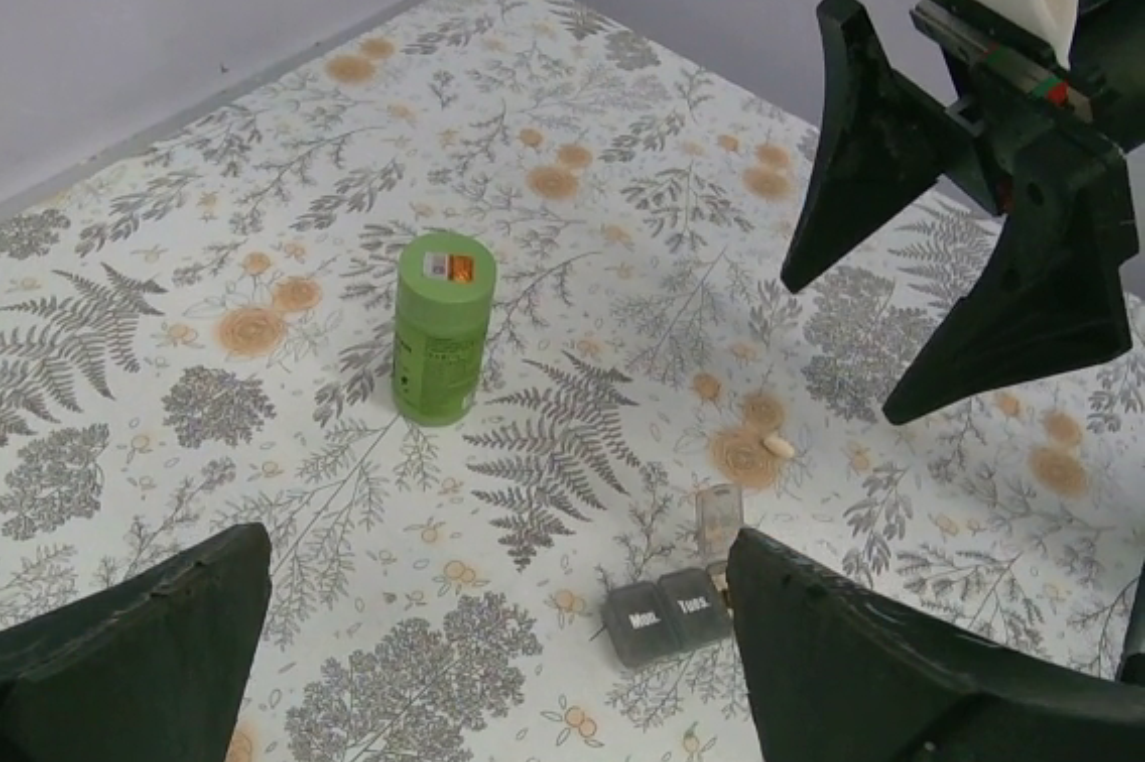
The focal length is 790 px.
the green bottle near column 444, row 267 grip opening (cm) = 4.7
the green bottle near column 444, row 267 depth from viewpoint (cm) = 39.0
